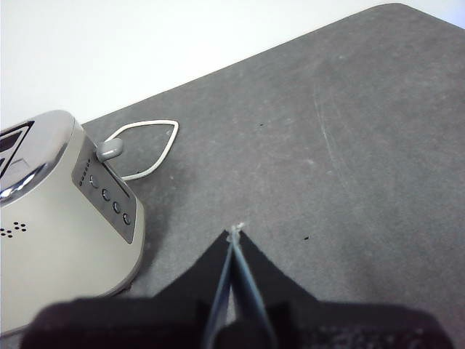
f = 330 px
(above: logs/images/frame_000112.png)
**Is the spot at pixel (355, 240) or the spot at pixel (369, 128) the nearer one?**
The spot at pixel (355, 240).

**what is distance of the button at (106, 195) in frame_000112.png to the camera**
35.2 centimeters.

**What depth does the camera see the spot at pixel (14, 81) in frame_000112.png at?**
71.0 centimeters.

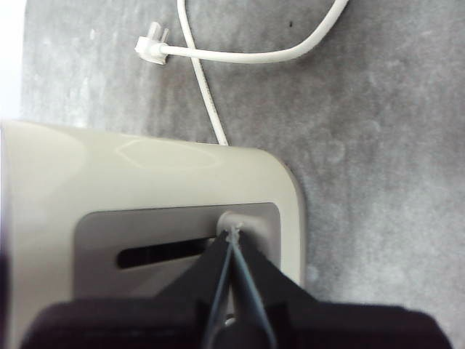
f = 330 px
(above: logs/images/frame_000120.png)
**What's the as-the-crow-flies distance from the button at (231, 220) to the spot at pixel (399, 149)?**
10.4 centimeters.

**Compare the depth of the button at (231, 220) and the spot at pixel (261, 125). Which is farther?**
The spot at pixel (261, 125).

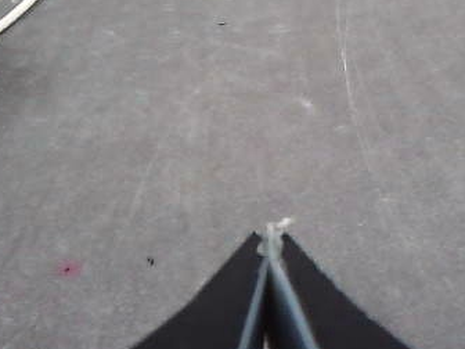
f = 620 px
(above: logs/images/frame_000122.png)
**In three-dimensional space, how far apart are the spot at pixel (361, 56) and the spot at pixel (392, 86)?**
4.6 centimeters.

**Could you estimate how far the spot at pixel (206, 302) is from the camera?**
9.8 centimeters.

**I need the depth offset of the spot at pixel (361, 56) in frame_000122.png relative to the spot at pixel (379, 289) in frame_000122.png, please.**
16.3 centimeters.

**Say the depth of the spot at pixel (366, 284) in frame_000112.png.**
30.1 centimeters.

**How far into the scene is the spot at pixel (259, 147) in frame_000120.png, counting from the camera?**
25.7 centimeters.

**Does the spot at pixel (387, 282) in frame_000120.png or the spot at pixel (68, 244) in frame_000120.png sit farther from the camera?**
The spot at pixel (387, 282) in frame_000120.png.

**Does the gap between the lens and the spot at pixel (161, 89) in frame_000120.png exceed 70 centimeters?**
No.

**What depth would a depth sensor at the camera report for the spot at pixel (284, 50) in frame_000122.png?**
44.4 centimeters.

